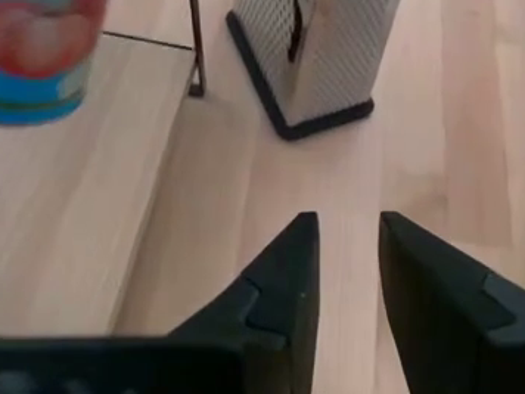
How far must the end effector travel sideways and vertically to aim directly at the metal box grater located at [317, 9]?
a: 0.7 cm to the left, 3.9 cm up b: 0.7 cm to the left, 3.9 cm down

a

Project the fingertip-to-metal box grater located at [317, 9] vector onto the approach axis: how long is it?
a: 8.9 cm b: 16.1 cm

b

